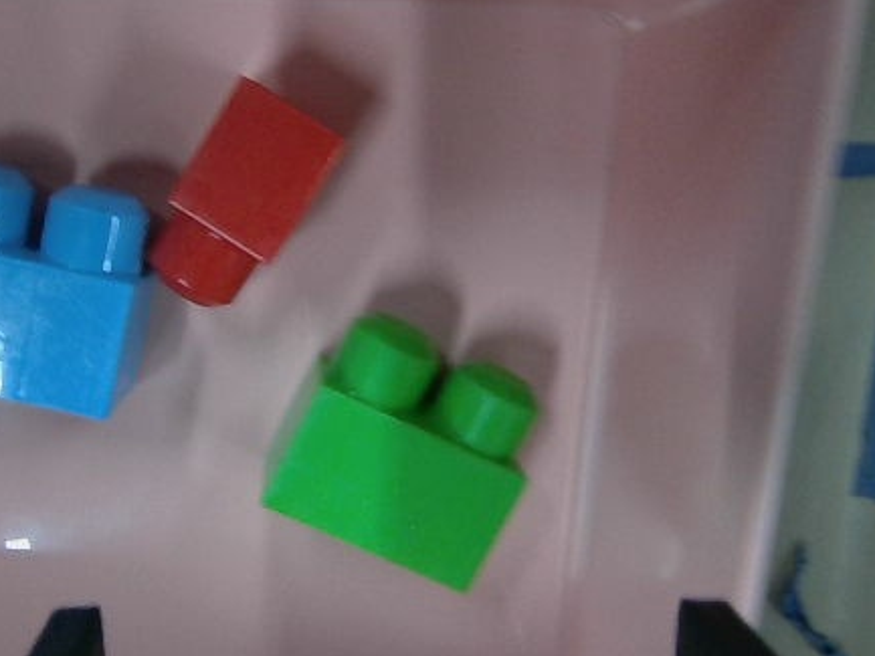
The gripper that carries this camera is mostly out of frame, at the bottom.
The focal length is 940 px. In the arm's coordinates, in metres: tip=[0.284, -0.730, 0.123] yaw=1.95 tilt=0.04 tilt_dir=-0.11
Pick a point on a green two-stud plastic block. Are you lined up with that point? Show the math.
Green two-stud plastic block: at (395, 453)
Where the gripper would land: (369, 463)
Gap right in the image ≈ 0.006 m
Gap up in the image ≈ 0.003 m
Image right, in the arm's axes = (cos(yaw), sin(yaw)) = (cos(1.95), sin(1.95)) = (-0.370, 0.929)
Image up, in the arm's axes = (-sin(yaw), cos(yaw)) = (-0.929, -0.370)
Move = gap right × image right + gap up × image up = 0.006 × (-0.370, 0.929) + 0.003 × (-0.929, -0.370) = (-0.005, 0.004) m
New position = tip + move = (0.284, -0.730) + (-0.005, 0.004) = (0.279, -0.726) m
Distance to move = √((-0.005)² + 0.004²) = 0.006 m
Lined up (within 0.02 m)? 0.006 < 0.02, so yes
